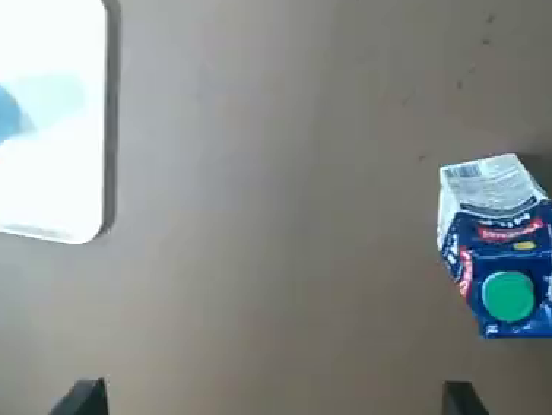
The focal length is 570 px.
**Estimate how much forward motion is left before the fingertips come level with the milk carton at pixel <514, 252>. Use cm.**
20.5 centimetres.

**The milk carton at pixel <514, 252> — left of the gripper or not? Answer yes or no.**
No.

